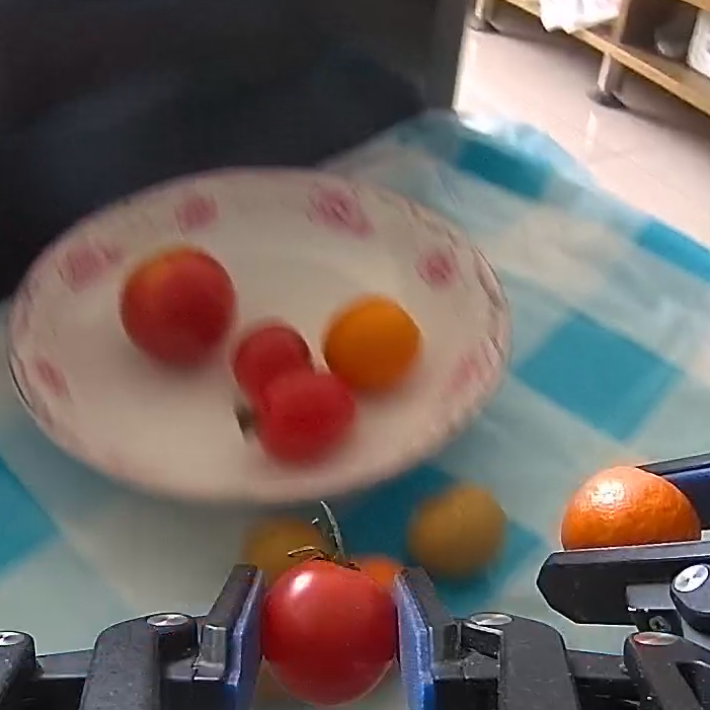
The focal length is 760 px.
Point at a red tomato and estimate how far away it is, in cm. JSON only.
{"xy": [327, 631], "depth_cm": 13.6}
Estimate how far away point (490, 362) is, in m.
0.25
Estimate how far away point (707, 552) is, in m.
0.13
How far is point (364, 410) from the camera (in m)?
0.27
